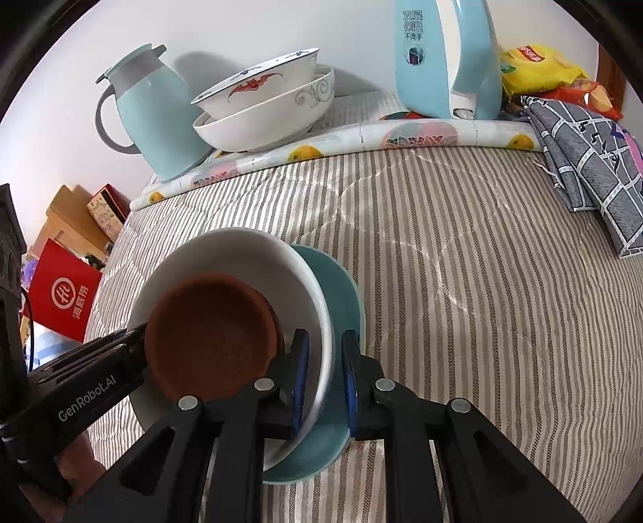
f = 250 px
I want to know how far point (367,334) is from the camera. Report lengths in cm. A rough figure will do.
15 cm.
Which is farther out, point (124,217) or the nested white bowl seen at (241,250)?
Point (124,217).
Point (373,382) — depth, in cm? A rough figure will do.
8 cm.
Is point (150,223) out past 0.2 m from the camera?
Yes.
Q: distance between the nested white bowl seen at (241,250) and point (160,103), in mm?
330 mm.
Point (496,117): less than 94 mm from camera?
No.
